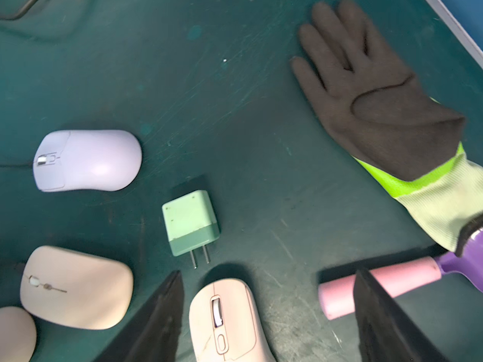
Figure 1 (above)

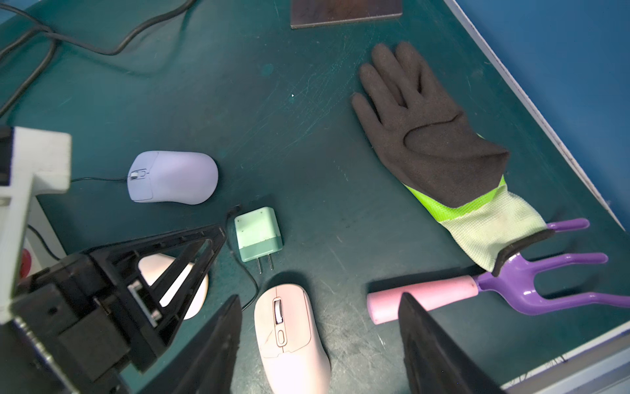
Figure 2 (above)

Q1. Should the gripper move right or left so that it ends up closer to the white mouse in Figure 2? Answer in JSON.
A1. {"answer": "left"}

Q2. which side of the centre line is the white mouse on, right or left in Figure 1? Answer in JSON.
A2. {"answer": "left"}

